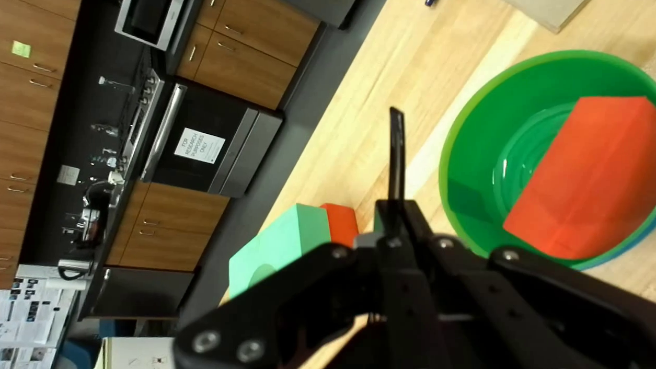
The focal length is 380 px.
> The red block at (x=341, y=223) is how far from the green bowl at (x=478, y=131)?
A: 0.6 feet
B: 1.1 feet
A
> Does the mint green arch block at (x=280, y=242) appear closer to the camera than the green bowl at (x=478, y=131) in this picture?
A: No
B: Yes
A
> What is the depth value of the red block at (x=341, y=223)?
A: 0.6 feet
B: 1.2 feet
B
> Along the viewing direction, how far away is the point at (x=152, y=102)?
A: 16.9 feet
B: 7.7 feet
B
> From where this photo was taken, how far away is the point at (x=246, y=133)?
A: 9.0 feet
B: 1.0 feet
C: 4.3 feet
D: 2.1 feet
A
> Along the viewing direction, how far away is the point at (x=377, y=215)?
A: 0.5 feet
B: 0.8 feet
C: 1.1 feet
A
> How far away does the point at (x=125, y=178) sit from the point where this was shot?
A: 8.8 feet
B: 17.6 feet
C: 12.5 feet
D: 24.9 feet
A
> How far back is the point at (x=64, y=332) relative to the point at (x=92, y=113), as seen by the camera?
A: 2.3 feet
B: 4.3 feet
B
